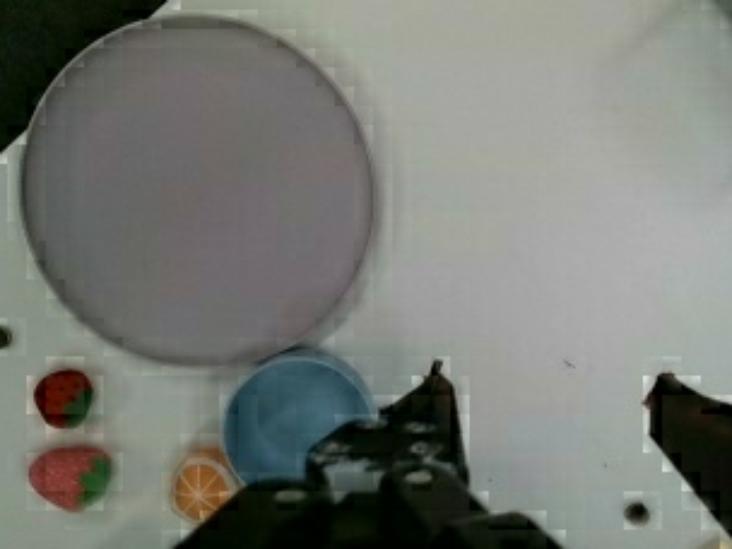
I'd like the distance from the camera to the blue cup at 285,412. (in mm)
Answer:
about 533 mm
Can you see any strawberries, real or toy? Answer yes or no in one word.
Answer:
Yes
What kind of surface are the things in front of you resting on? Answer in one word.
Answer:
Table
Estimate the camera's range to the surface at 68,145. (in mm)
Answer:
about 538 mm
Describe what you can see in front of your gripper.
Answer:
A large round grey plate sits on a pale surface, with a round blue container just below it. To the left of the container are two toy strawberries and an orange slice. The dark fingers of my gripper reach in from the bottom and right of the view.
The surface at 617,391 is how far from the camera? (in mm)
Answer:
about 526 mm
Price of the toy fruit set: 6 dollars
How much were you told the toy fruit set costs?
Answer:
The toy fruit set costs 6 dollars.
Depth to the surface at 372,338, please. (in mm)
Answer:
about 542 mm
